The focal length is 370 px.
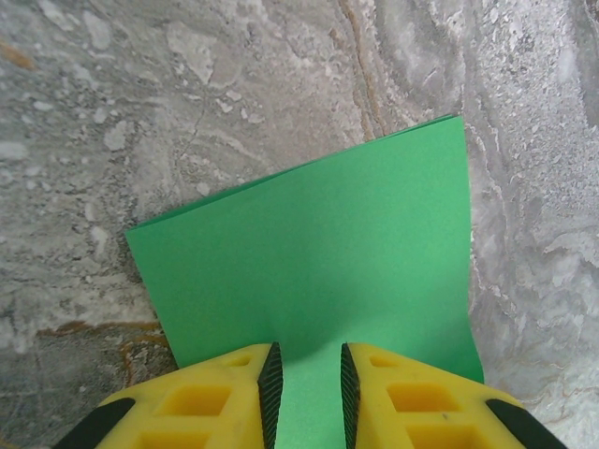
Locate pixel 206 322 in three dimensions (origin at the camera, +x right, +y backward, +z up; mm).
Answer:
(-22, -81, -21)

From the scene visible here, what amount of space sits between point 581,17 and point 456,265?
0.339 ft

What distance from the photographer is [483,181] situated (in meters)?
0.124

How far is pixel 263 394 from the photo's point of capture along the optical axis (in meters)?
0.070

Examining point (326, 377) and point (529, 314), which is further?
point (529, 314)

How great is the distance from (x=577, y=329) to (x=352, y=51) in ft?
0.656

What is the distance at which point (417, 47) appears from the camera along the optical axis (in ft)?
0.316

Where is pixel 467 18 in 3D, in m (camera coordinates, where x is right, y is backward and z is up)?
(0.047, -0.103, 0.059)

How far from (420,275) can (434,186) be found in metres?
0.028

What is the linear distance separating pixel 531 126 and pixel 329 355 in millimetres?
108

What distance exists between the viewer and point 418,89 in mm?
100

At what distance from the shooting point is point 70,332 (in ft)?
0.222

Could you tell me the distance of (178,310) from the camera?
0.253 ft

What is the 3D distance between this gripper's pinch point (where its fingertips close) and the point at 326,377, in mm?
14

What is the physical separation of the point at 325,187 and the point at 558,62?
10.9cm

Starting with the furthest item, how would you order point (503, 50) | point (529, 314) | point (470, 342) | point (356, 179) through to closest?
1. point (529, 314)
2. point (470, 342)
3. point (503, 50)
4. point (356, 179)

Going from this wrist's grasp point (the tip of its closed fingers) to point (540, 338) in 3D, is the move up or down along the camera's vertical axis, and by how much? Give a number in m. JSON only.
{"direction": "down", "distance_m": 0.019}

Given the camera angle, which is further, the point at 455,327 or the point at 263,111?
the point at 455,327

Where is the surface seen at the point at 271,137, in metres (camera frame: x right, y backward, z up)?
(-0.007, -0.080, 0.019)

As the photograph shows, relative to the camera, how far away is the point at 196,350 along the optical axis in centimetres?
8.1

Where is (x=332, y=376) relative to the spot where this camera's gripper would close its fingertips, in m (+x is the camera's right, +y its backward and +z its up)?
(0.007, -0.011, -0.008)

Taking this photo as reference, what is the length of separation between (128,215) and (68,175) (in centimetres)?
1.2

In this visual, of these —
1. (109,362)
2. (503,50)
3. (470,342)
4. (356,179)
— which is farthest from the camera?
(470,342)

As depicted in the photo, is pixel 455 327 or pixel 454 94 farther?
pixel 455 327

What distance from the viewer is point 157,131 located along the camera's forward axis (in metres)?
0.068

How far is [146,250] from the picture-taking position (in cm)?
7.1

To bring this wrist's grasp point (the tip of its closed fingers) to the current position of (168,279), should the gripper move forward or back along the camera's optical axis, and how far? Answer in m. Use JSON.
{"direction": "back", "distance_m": 0.018}
